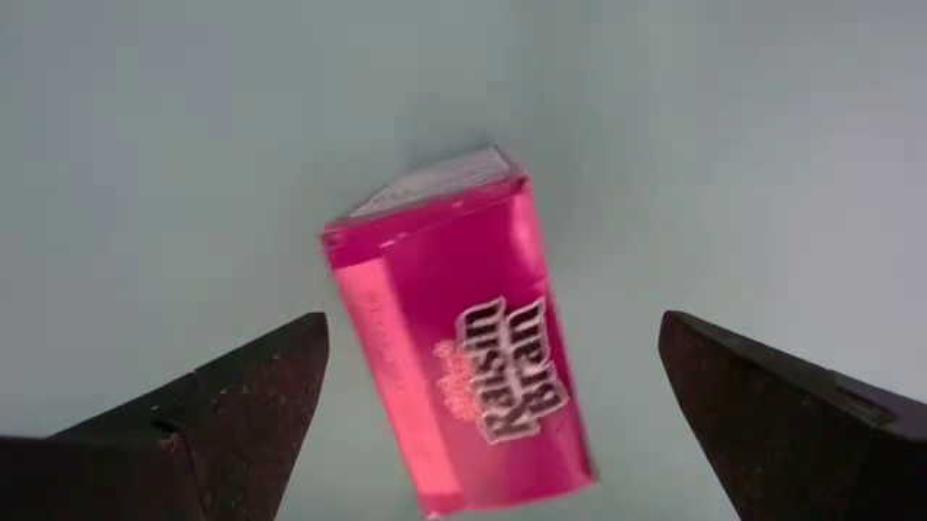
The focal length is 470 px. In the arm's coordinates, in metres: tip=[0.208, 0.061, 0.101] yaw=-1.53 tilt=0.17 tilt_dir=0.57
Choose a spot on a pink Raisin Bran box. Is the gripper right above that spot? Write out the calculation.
Pink Raisin Bran box: pixel (464, 391)
Spot straight below the gripper: (508, 341)
Error right in the picture ~ -0.009 m
Error up in the picture ~ -0.008 m
Picture right, in the arm's axes = (cos(yaw), sin(yaw)) = (cos(-1.53), sin(-1.53)) = (0.041, -0.999)
Picture up, in the arm's axes = (-sin(yaw), cos(yaw)) = (0.999, 0.041)
Move = error right * picture right + error up * picture up = -0.009 * (0.041, -0.999) + (-0.008) * (0.999, 0.041) = (-0.008, 0.009) m
Goal = tip + move = (0.208, 0.061) + (-0.008, 0.009) = (0.200, 0.070) m
Length of the move = sqrt((-0.008)**2 + 0.009**2) = 0.012 m
Lined up (within 0.02 m)? 0.012 < 0.02, so yes
